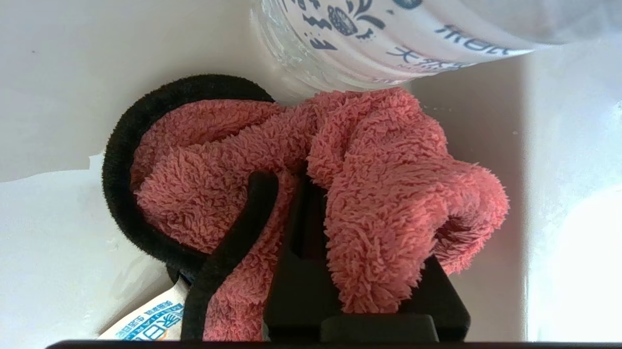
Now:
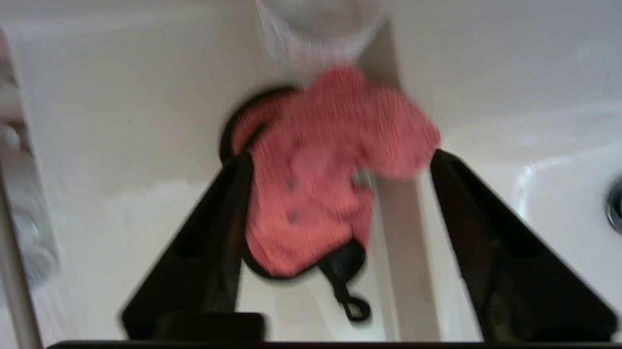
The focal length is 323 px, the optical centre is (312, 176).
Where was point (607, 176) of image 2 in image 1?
out of view
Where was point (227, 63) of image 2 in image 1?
[179, 51]
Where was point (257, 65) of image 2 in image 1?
[233, 58]
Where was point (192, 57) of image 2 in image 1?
[113, 38]
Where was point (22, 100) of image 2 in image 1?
out of view
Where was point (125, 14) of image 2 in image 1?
out of view
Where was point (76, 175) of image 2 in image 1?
out of view
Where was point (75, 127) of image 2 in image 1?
out of view
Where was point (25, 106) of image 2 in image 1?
out of view
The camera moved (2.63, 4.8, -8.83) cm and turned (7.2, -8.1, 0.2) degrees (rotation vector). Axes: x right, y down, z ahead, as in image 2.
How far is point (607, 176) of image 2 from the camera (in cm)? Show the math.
In image 1: out of view, so can't triangulate
Estimated depth ≈ 31.7 cm
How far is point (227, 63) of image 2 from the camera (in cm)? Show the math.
In image 1: (179, 51)
Lens distortion: small
Corrected for the turn = (179, 51) rotated by (-7.2, 8.1, -0.2) degrees = (233, 101)
Disparity in y = 101 − 63 = 38 px
Pixels from centre = 101 − 176 = -75 px
Depth = (focal length × move down − pixels from centre × move ahead) / disparity = (323 × 4.8 − (-75) × (-8.83)) / 38 = (1550.4 − 662.25) / 38 = 888.15 / 38 = 23.4 cm
